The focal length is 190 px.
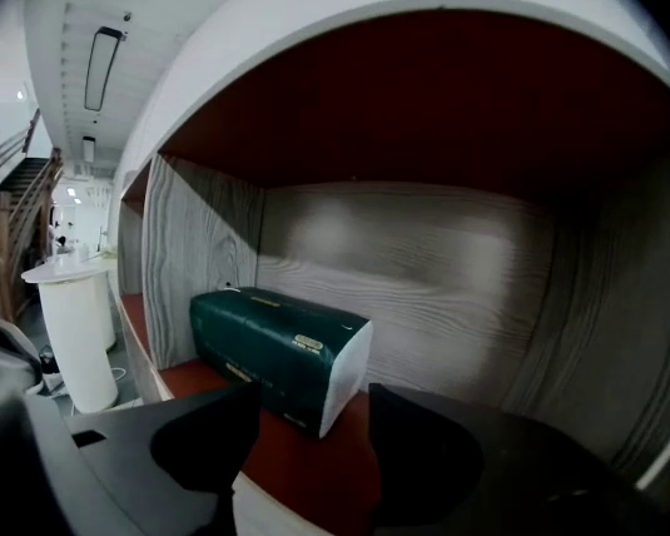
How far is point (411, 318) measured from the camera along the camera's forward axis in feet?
0.507

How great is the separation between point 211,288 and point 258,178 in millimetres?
131

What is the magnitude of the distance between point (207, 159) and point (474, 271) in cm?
24.1

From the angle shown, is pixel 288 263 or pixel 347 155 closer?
pixel 347 155

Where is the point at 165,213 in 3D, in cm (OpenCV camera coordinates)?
(-14.6, -5.2, 12.8)

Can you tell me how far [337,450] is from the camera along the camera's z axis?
99 mm

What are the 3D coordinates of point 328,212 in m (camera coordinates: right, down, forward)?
(-0.006, -0.056, 0.189)

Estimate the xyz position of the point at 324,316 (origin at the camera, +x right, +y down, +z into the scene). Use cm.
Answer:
(-0.8, 3.8, 14.7)

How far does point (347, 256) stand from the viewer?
18.1 centimetres

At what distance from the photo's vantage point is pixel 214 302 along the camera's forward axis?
15.1cm

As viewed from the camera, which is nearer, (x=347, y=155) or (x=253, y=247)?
(x=347, y=155)

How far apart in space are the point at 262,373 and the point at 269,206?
19.0 centimetres

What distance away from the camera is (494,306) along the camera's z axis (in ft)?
0.408

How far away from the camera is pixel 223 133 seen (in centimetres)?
10.0

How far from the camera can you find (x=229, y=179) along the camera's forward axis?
0.180 m

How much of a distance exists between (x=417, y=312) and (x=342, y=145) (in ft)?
0.456

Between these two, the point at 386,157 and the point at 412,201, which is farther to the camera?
the point at 412,201

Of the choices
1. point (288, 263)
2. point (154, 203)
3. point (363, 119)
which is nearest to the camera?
point (363, 119)

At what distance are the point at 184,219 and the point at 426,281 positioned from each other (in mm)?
222

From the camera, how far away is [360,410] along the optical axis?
0.142 meters

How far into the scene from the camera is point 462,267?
13.7 cm

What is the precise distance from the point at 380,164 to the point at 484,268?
4.41 inches

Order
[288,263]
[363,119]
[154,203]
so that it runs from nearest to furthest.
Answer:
[363,119]
[154,203]
[288,263]
